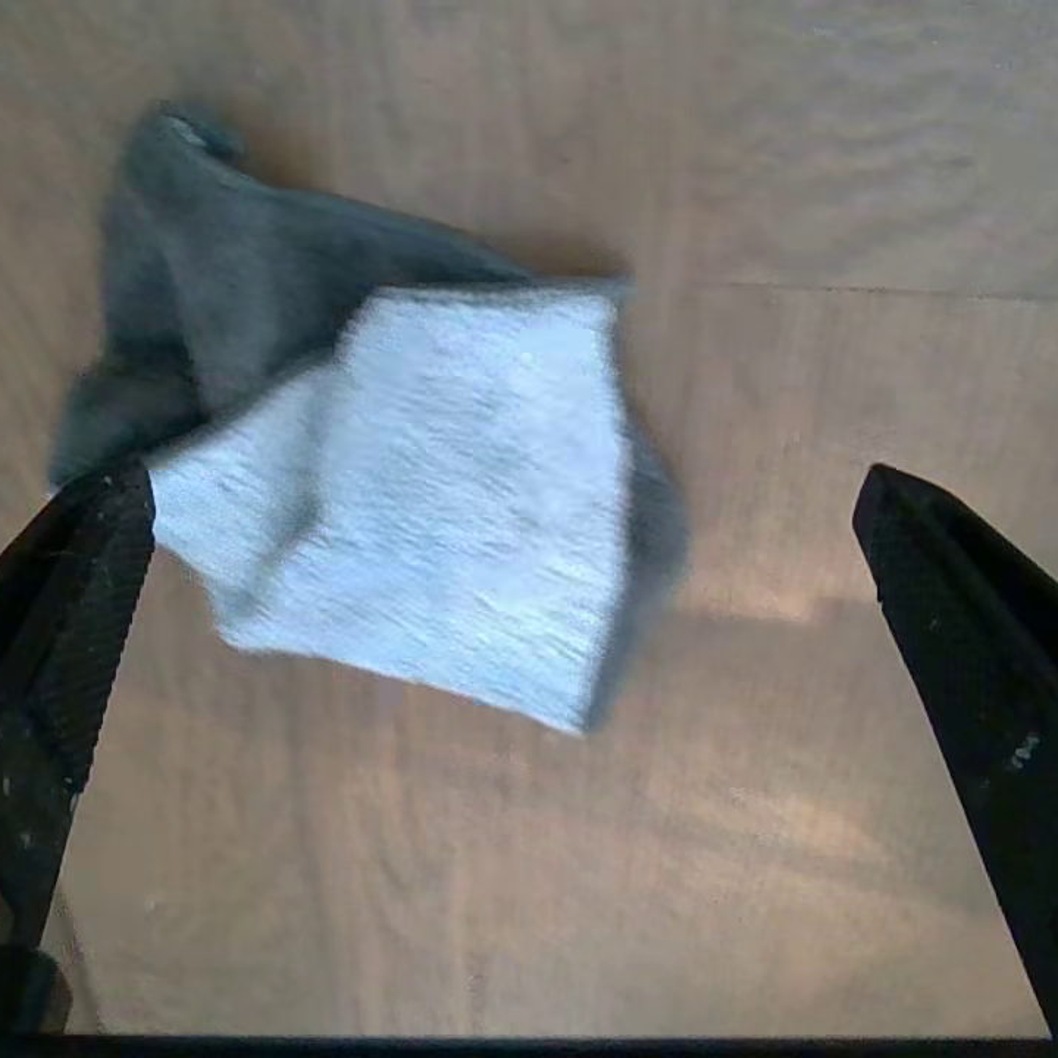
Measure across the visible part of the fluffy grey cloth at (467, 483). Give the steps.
Real span ≈ 18.2 cm
Edges: (108, 336), (677, 570)
Span in the image = √((677 − 108)² + (570 − 336)²) = 615 px
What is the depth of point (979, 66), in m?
0.213
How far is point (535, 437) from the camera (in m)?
0.253
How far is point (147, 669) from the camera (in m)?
0.351
